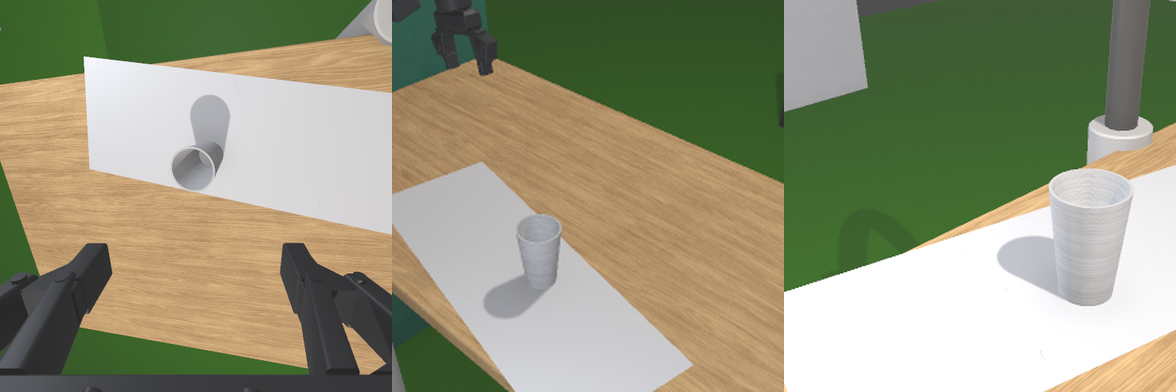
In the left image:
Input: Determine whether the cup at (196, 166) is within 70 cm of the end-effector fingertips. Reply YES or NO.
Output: YES
